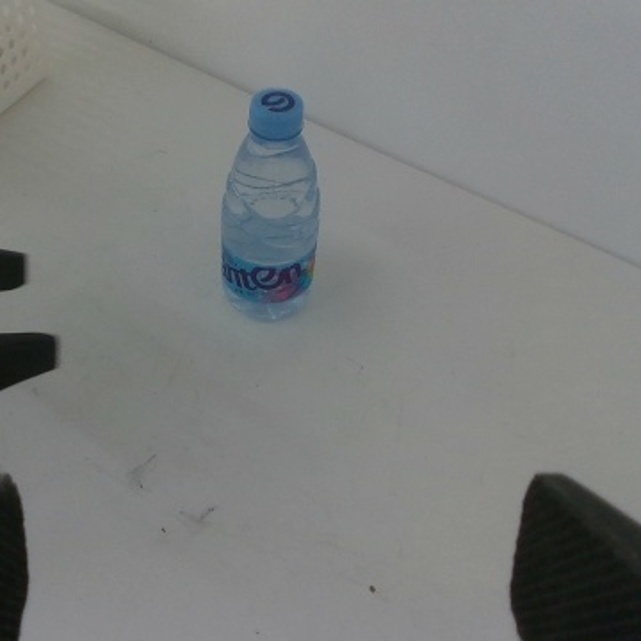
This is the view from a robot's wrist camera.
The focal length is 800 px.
Prompt: What does the bottle measure across?
Response: 6.1 centimeters

Prompt: Please tell me the depth of the bottle as seen from the camera.
Response: 49.0 centimeters

